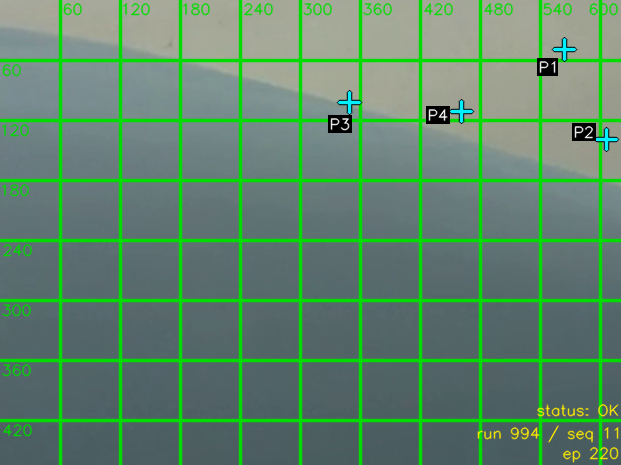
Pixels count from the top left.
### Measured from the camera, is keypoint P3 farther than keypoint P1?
No.

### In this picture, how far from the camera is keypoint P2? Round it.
Keypoint P2 sits about 42 cm away.

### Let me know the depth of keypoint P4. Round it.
Close to 38 cm.

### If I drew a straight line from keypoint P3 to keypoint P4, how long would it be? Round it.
The distance is about 6 cm.

